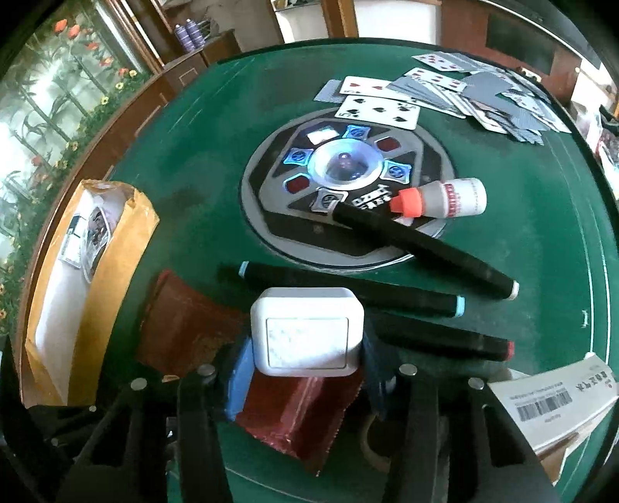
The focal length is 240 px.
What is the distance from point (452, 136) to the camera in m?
0.187

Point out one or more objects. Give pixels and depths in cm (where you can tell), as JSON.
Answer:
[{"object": "orange cap", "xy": [411, 203], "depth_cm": 14.9}, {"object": "round dice console", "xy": [344, 163], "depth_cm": 19.5}, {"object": "white carton", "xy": [553, 402]}, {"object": "white charger block", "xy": [307, 332], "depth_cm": 9.6}]

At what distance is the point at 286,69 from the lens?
313 mm

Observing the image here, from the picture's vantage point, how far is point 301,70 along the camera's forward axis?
0.301 m

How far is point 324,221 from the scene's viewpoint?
0.177 metres

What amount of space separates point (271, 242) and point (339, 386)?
0.373 ft

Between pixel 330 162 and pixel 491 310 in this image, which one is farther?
pixel 330 162

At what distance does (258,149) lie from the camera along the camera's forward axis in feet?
0.748

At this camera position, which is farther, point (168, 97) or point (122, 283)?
point (168, 97)

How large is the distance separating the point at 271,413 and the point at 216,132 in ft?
1.035

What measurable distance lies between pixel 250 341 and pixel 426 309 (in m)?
0.100

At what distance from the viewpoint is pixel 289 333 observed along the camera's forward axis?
0.096 m

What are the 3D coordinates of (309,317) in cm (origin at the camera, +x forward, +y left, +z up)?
(9.6, -0.1, -2.2)

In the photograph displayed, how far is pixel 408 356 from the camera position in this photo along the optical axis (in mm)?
130

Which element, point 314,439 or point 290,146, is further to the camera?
point 290,146

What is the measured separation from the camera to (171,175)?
0.252 meters

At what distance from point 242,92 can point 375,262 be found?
13.70 inches

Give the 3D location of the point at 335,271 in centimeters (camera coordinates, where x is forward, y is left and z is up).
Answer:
(16.0, -1.9, -0.7)
